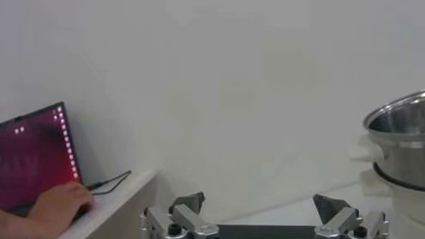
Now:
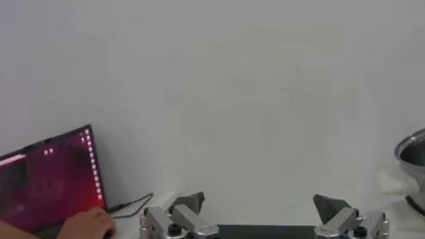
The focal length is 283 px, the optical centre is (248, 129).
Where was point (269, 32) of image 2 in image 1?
[246, 7]
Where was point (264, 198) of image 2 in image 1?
[242, 174]
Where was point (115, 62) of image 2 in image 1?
[87, 37]
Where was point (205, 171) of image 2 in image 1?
[183, 148]
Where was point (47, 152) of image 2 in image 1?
[18, 130]
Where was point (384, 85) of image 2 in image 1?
[359, 61]
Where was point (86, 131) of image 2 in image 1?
[59, 109]
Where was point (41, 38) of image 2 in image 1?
[5, 10]
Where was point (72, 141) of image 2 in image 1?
[44, 119]
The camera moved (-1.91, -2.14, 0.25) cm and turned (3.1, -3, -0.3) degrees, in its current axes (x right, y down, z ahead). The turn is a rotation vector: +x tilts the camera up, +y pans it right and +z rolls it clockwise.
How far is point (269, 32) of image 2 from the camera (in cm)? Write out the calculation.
In image 1: (246, 7)
Lens distortion: small
With the camera's turn undone = (246, 7) rotated by (-3.1, 3, 0.3) degrees = (261, 25)
Disparity in x = 261 - 269 = -8 px, too small to triangulate
Depth ≈ 70.2 cm
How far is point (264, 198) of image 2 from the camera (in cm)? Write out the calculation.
In image 1: (242, 174)
Lens distortion: small
With the camera's turn undone = (242, 174) rotated by (-3.1, 3, 0.3) degrees = (257, 190)
Disparity in y = 190 - 198 = -8 px, too small to triangulate
Depth ≈ 75.2 cm
